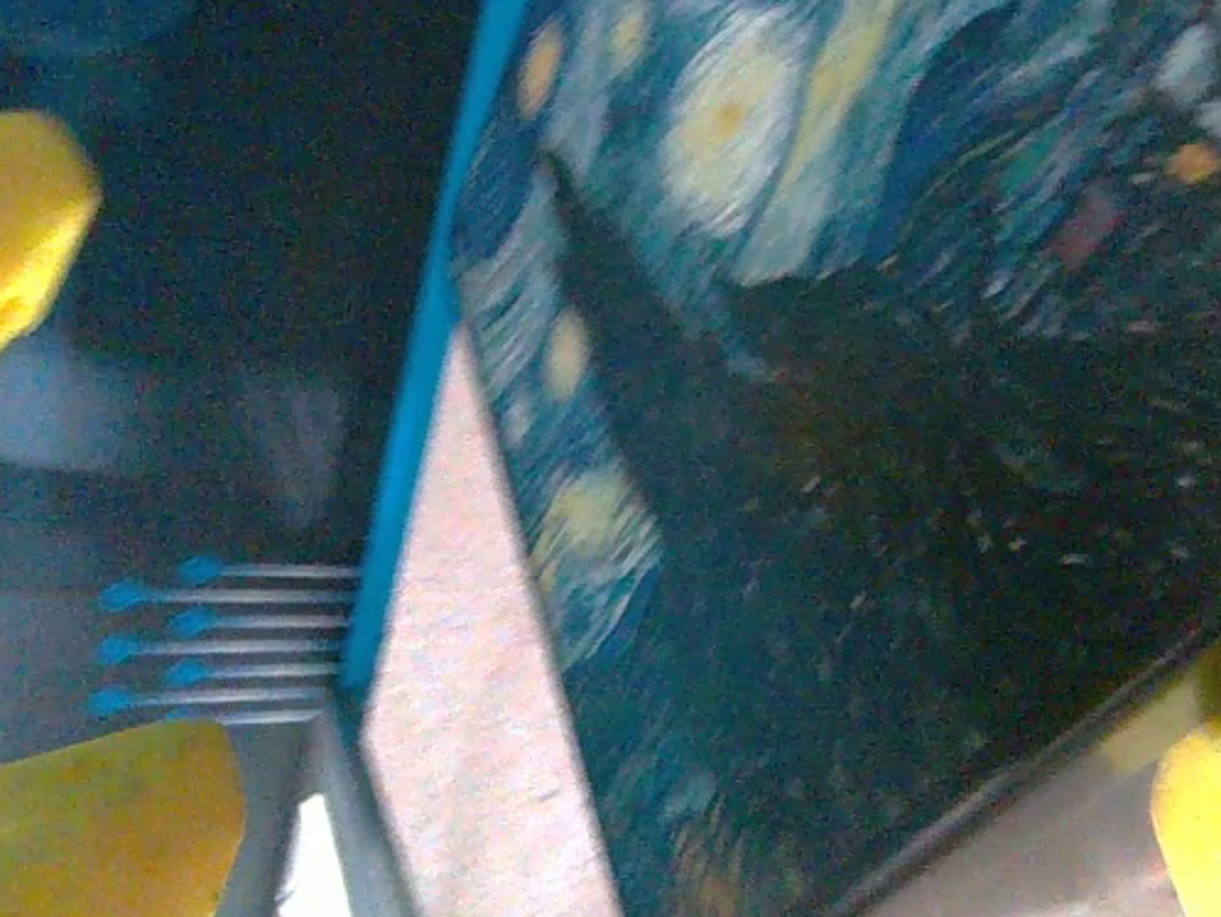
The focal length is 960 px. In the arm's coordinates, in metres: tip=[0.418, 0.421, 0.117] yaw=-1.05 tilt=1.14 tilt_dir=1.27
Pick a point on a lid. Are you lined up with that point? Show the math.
Lid: pixel (947, 302)
Going straight down, the gripper lands at: (822, 756)
Error right in the image: about 0.024 m
Error up in the image: about 0.043 m
Image right, in the arm's axes = (cos(yaw), sin(yaw)) = (cos(-1.05), sin(-1.05)) = (0.498, -0.867)
Image up, in the arm's axes = (-sin(yaw), cos(yaw)) = (0.867, 0.498)
Move = error right * image right + error up * image up = 0.024 * (0.498, -0.867) + 0.043 * (0.867, 0.498) = (0.049, 0.001) m
Target = tip + move = (0.418, 0.421) + (0.049, 0.001) = (0.467, 0.422) m
Distance to move = sqrt(0.049^2 + 0.001^2) = 0.049 m
Lined up (within 0.02 m)? 0.049 >= 0.02, so no
